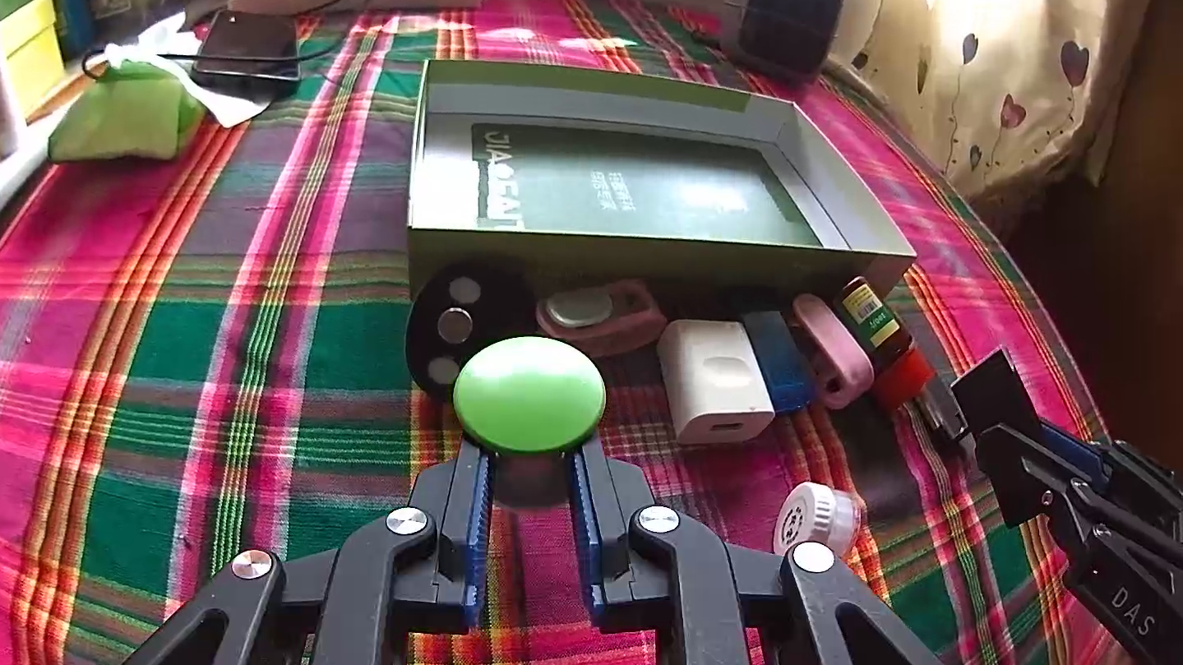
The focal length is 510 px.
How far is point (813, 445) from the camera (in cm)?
16.4
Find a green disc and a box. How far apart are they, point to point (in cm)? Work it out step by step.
Green disc: at (527, 394), depth ≈ 11.0 cm
Box: at (573, 176), depth ≈ 25.1 cm
Gap in the image plane ≈ 8.5 cm
Depth gap = 25.1 - 11.0 = 14.1 cm
Straight-line distance = sqrt(gap in the image plane^2 + depth gap^2) = sqrt(8.5^2 + 14.1^2) = 16.5 cm
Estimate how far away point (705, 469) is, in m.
0.155
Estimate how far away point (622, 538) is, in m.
0.073
